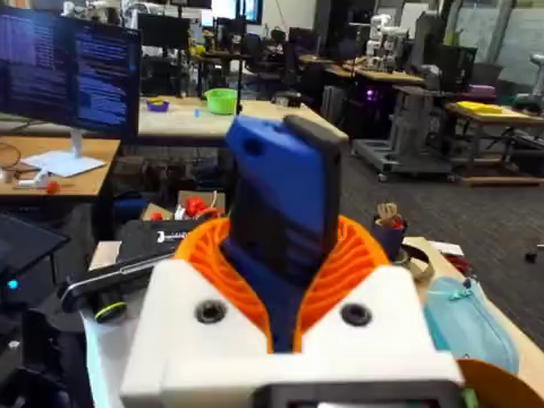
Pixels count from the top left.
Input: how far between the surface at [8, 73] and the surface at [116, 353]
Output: My estimate is 1.56 meters.
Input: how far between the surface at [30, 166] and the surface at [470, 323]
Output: My estimate is 1.53 meters.
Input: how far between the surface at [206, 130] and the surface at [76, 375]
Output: My estimate is 1.94 meters.
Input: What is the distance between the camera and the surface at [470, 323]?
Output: It's 0.65 meters away.
